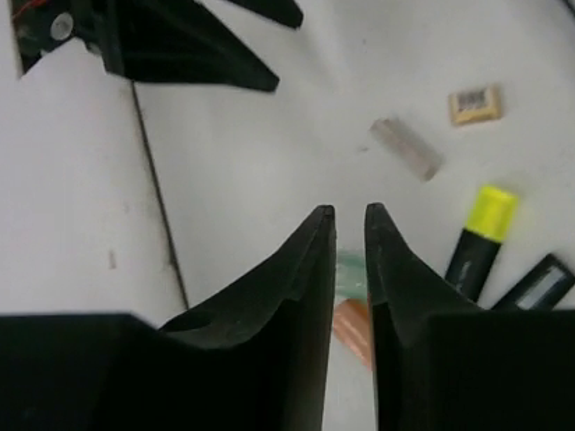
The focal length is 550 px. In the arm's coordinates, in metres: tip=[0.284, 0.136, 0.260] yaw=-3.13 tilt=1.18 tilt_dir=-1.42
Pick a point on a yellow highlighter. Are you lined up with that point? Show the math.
Yellow highlighter: pixel (483, 233)
Spot straight below the gripper: (476, 267)
Gap right in the picture ≈ 0.006 m
Gap up in the picture ≈ 0.021 m
Picture right, in the arm's axes = (cos(yaw), sin(yaw)) = (cos(-3.13), sin(-3.13)) = (-1.000, -0.012)
Picture up, in the arm's axes = (-sin(yaw), cos(yaw)) = (0.012, -1.000)
Move = gap right · picture right + gap up · picture up = 0.006 · (-1.000, -0.012) + 0.021 · (0.012, -1.000) = (-0.006, -0.021) m
Goal = tip + move = (0.284, 0.136) + (-0.006, -0.021) = (0.278, 0.115) m
Distance to move = √((-0.006)² + (-0.021)²) = 0.022 m
Lined up (within 0.02 m)? 0.022 ≥ 0.02, so no
